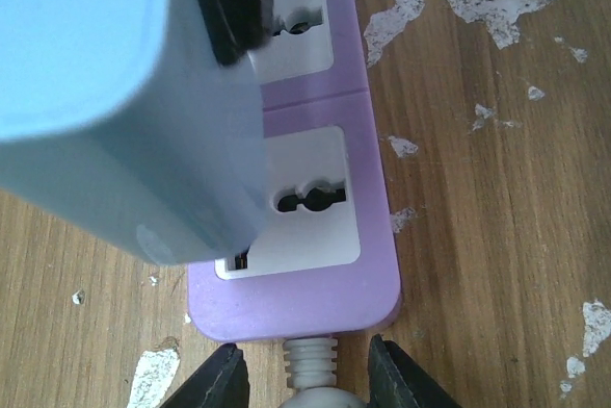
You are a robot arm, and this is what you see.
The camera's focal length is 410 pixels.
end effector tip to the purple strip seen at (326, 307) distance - 1.9cm
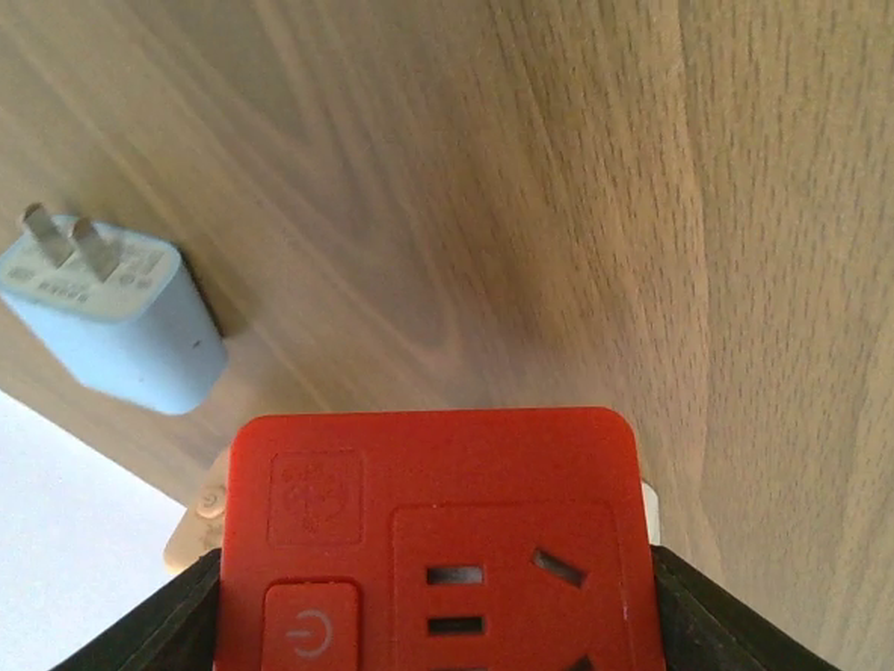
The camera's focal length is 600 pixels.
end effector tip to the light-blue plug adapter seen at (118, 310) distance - 9.5cm
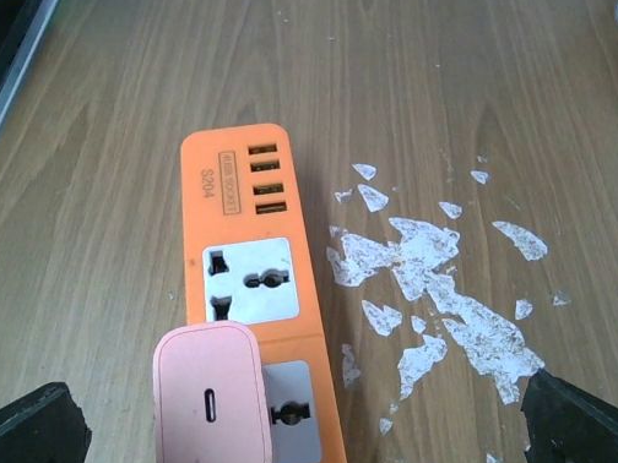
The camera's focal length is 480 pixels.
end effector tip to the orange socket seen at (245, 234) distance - 10.4cm
